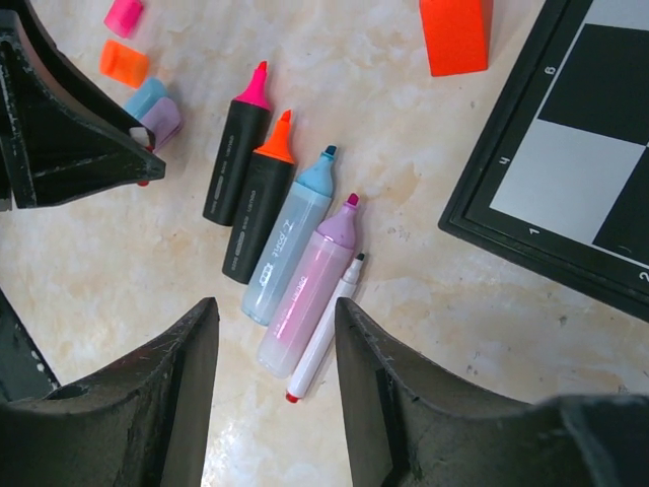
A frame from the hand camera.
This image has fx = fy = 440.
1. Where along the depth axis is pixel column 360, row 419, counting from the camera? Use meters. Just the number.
0.101
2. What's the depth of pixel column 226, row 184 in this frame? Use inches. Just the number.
10.2
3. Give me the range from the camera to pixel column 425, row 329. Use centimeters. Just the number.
20.3
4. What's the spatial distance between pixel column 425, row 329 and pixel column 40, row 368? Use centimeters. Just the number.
35.9
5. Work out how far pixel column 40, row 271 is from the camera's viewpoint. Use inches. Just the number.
15.5
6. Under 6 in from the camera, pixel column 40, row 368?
Nope
